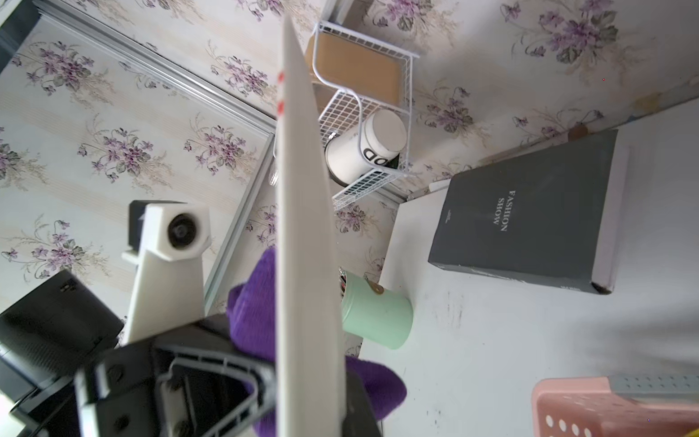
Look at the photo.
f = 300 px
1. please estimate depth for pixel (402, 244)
The distance between the lens and pixel (402, 244) is 77.7 cm.
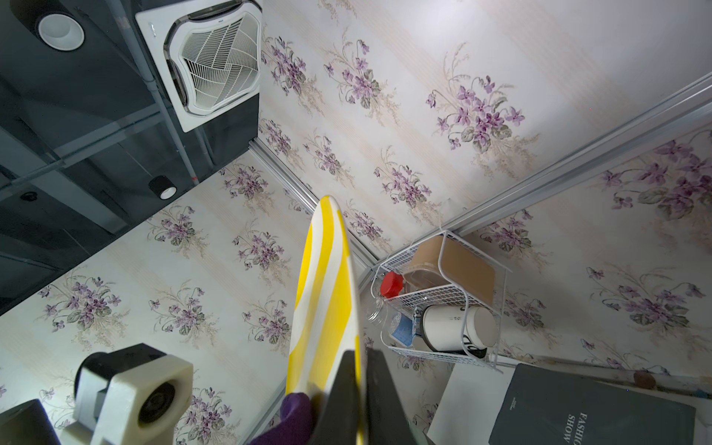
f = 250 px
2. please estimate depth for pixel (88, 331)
The distance between the lens and pixel (88, 331) is 55.3 cm.
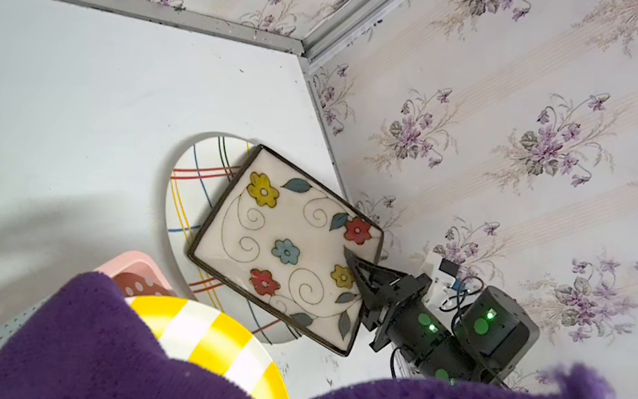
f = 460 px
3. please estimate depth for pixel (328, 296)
The distance between the lens and pixel (328, 296) is 58.7 cm.
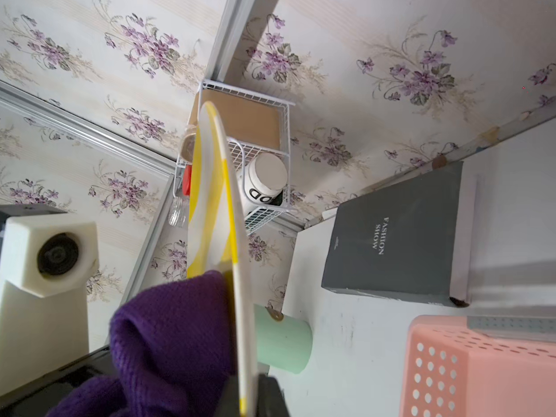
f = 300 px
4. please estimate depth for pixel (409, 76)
The distance between the lens and pixel (409, 76) is 45.3 cm.
